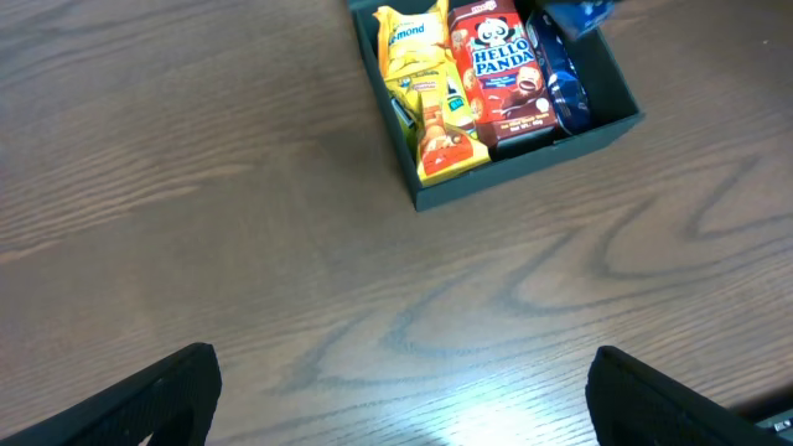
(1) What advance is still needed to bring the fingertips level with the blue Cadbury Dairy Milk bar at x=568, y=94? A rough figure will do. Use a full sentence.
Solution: The along-axis distance from the fingertips to the blue Cadbury Dairy Milk bar at x=568, y=94 works out to 13 inches.
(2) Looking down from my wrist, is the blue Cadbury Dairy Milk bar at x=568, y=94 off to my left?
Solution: no
